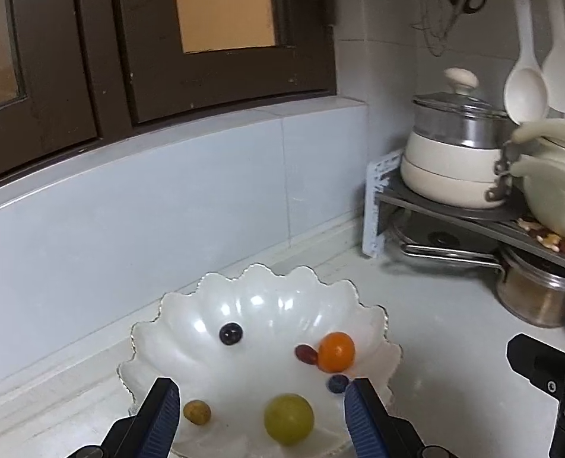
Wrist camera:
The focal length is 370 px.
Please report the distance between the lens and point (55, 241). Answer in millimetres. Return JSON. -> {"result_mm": 329}
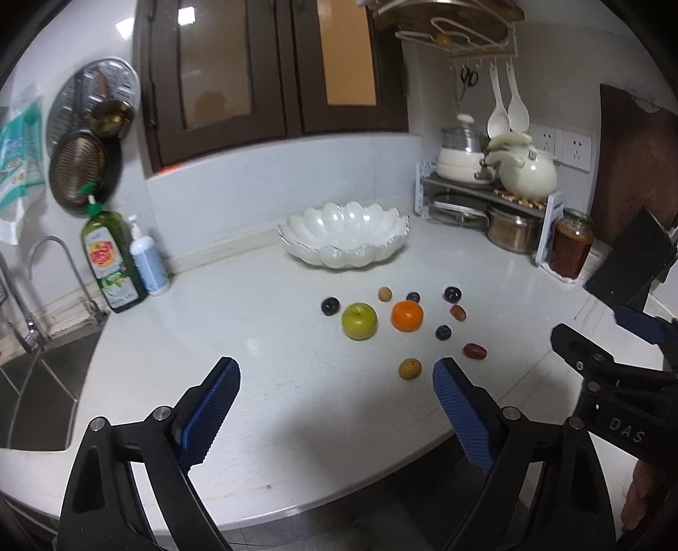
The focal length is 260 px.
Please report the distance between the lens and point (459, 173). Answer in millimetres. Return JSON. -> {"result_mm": 571}
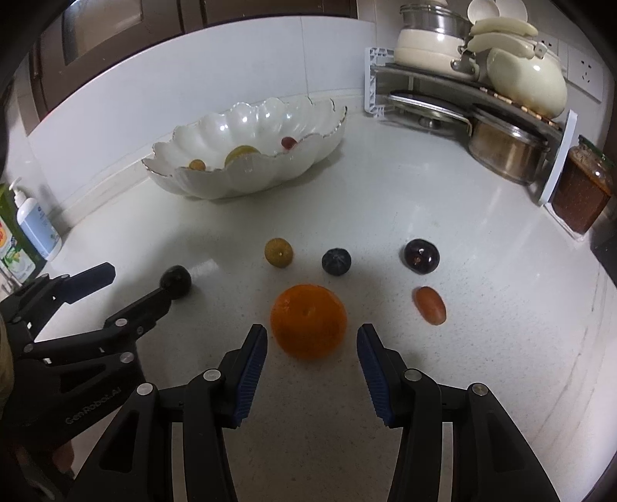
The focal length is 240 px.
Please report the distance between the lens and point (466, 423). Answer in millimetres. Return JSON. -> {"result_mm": 48}
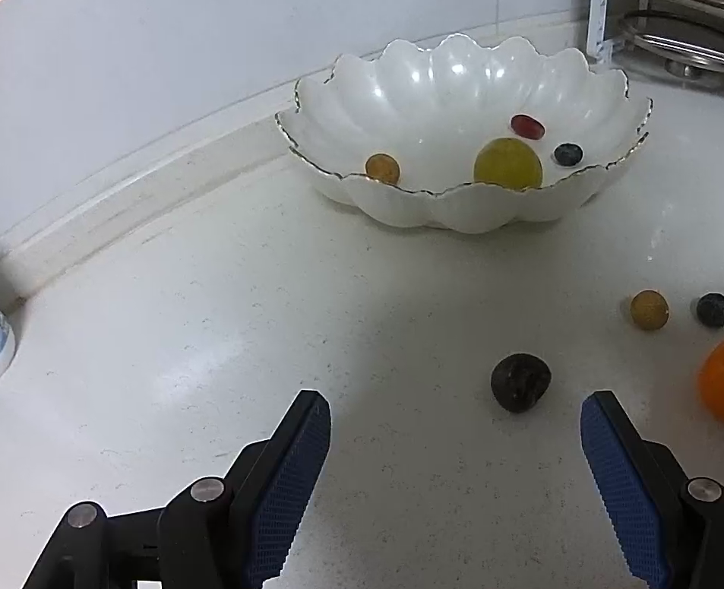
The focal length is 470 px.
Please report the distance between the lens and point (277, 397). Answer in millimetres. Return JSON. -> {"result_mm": 253}
